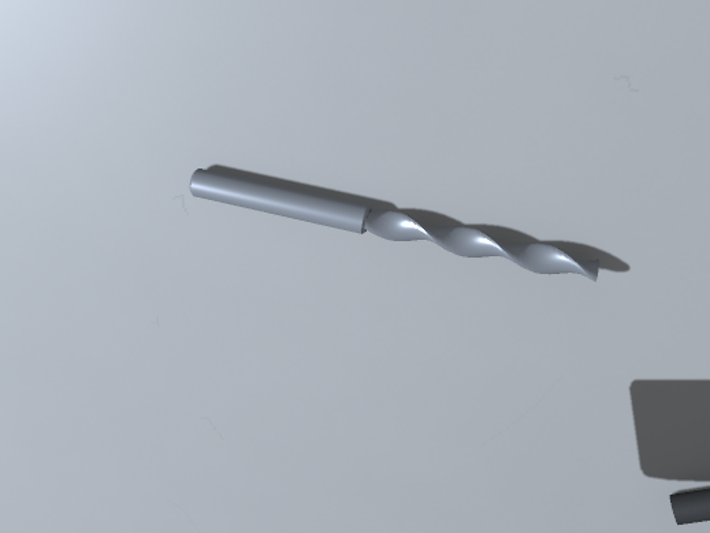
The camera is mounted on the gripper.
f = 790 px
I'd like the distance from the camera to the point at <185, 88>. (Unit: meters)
0.152m
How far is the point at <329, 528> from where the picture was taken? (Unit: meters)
0.197m
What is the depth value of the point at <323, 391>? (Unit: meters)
0.177m
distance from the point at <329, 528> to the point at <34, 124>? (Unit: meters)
0.117m
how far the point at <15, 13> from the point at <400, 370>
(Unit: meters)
0.105m
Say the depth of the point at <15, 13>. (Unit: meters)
0.154m
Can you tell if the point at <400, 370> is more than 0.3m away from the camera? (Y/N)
N
